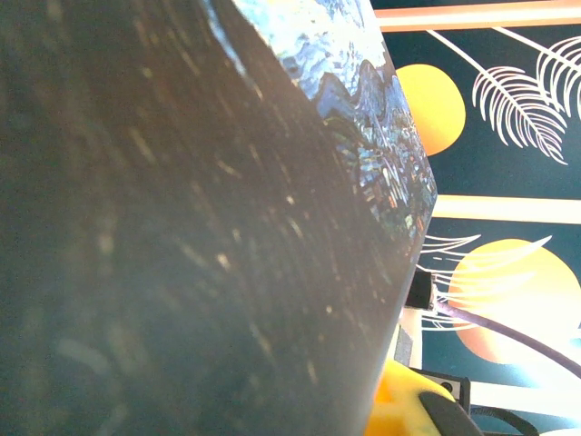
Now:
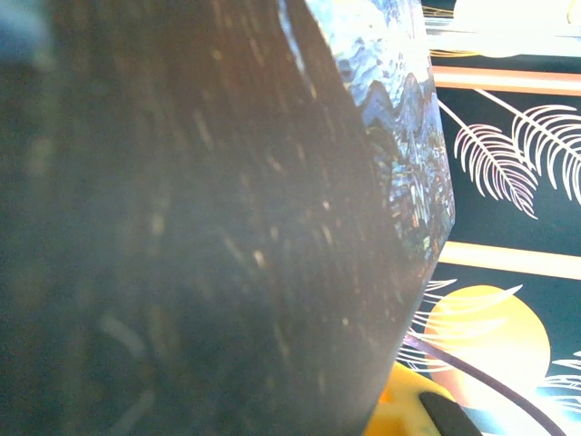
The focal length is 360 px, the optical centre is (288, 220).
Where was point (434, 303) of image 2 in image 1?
[457, 261]
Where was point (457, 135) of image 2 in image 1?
[474, 81]
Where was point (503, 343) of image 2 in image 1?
[532, 297]
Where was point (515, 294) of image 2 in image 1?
[543, 246]
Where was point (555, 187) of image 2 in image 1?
out of view
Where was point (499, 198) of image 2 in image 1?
[524, 145]
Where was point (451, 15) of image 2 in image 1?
out of view
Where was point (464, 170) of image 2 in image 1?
[484, 118]
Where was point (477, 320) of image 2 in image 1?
[503, 275]
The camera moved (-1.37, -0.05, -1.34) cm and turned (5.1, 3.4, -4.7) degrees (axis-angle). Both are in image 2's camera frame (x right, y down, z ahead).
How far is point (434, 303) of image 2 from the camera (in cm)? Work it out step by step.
In image 1: (457, 261)
Lens distortion: small
Corrected for the turn = (457, 261) rotated by (-5.1, -3.4, 4.7) degrees = (429, 305)
Parallax in x = 429 - 434 = -5 px, too small to triangulate
Depth by eye ≈ 69.4 cm
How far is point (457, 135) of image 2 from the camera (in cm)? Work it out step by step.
In image 1: (474, 81)
Lens distortion: small
Corrected for the turn = (474, 81) rotated by (-5.1, -3.4, 4.7) degrees = (452, 134)
Parallax in x = 452 - 457 = -5 px, too small to triangulate
Depth by eye ≈ 71.1 cm
